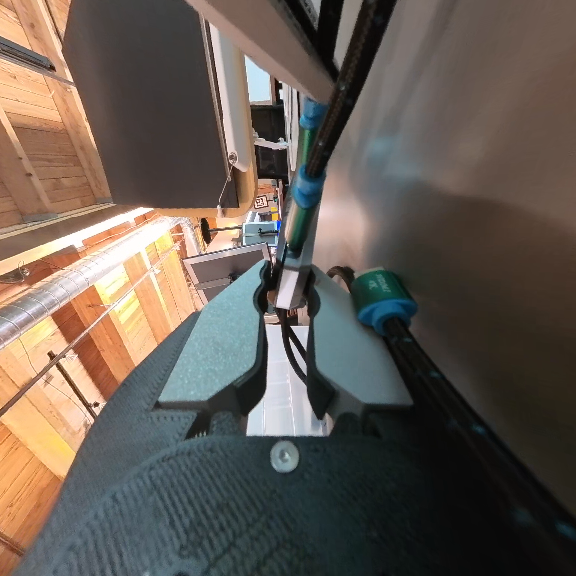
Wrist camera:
Compared with the point at (296,189), the point at (23,376) is farther from the lens by 1.98 meters.
From where the picture was taken, the point at (52,25) is about 2.86 meters away.
Measured from the camera, the point at (140,339) is 4.40 meters away.
